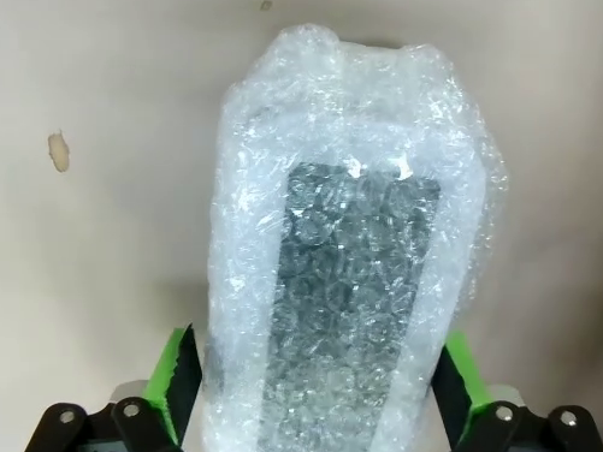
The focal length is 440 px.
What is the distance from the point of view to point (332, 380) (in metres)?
0.130

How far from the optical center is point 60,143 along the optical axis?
15.4 cm

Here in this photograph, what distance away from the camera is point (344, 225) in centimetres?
11.3

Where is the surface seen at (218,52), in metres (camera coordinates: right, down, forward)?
(-0.029, -0.061, 0.144)

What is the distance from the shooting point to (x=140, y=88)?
0.148 meters

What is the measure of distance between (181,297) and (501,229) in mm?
136

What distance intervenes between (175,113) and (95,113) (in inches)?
1.28

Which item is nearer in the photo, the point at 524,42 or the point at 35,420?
the point at 524,42

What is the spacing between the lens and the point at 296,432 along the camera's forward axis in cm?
13.8

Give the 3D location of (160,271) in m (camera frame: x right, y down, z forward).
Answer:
(-0.058, 0.019, 0.173)

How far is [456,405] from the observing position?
108 mm

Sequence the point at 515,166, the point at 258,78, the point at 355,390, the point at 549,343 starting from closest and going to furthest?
the point at 258,78
the point at 355,390
the point at 515,166
the point at 549,343

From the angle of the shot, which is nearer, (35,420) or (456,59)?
(456,59)

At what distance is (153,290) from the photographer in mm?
176

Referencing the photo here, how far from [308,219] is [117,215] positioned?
9.2 cm

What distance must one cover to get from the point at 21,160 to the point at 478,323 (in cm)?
21.2

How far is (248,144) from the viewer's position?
0.350ft

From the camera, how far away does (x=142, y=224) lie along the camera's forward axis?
166mm

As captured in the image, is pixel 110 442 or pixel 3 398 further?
pixel 3 398

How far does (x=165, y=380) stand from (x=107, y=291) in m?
0.082

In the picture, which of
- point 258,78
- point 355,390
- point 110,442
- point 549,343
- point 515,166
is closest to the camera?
point 110,442

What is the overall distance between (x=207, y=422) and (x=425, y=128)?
0.120 metres

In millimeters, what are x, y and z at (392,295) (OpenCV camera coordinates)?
(26, 19, 120)
